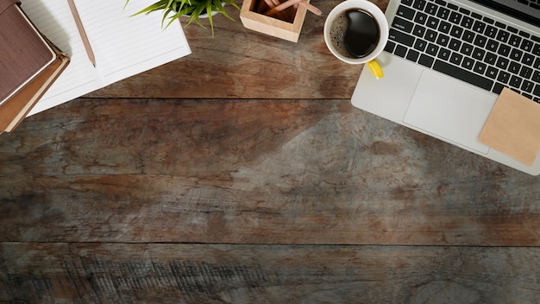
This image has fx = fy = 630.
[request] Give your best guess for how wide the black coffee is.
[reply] I'd say 7.0 cm.
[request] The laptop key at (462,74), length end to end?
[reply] Around 9.0 cm long.
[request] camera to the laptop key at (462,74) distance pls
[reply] 91.1 cm, roughly.
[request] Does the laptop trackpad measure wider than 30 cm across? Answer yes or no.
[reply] no
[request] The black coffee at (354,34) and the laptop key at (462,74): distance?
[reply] About 16.9 cm.
